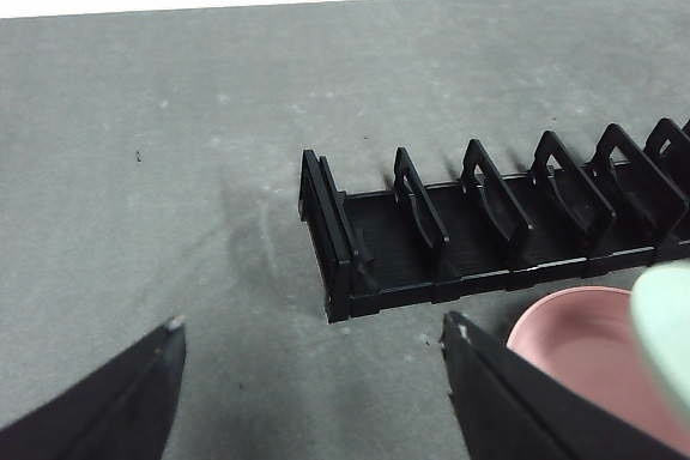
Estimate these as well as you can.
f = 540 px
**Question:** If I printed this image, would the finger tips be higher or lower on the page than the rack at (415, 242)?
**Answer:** lower

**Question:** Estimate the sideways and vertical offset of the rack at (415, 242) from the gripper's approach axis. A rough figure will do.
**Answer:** right by 9 centimeters; down by 13 centimeters

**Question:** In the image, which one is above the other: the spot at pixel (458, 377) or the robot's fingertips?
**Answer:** the robot's fingertips

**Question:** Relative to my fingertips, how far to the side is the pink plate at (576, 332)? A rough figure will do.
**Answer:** right by 21 centimeters

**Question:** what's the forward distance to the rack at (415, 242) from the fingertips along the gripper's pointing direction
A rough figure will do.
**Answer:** 33 centimeters

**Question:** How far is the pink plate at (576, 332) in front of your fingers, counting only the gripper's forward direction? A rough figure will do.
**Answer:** 26 centimeters

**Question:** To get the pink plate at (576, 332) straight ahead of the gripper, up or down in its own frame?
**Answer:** down

